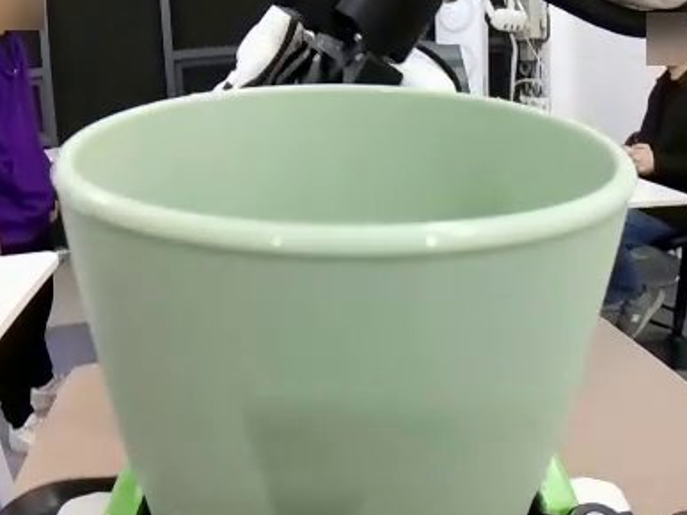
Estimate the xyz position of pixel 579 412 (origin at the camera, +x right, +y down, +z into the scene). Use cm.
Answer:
(20.3, 13.3, 51.6)

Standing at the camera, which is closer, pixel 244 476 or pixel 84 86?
pixel 244 476

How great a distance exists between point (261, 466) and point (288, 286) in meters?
0.03

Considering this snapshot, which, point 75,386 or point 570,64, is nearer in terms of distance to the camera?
point 75,386

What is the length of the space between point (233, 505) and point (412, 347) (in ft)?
0.11

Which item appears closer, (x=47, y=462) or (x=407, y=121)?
(x=407, y=121)

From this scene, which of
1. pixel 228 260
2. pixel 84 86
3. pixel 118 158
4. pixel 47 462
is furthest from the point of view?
pixel 84 86

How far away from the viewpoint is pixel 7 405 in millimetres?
1932

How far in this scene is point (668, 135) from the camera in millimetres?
2139

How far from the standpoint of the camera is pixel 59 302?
333.1cm

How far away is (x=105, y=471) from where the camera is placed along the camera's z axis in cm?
46.3

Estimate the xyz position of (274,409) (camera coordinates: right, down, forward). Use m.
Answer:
(-0.008, 0.017, 0.069)

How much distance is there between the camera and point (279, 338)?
64 mm

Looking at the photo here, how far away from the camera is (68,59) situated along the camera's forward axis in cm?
399.7

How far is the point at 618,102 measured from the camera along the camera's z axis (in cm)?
375.7

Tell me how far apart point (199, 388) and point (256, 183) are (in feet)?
0.22

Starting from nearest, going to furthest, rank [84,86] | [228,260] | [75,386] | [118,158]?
[228,260], [118,158], [75,386], [84,86]

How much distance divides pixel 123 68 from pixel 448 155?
442.7 cm

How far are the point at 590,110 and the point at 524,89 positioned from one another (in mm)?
644

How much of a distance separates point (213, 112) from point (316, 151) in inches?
0.93

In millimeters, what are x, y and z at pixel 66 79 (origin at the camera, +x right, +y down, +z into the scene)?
(-1907, -1228, 4033)

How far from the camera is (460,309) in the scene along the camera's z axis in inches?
2.53

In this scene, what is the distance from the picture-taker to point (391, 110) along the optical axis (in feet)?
0.43
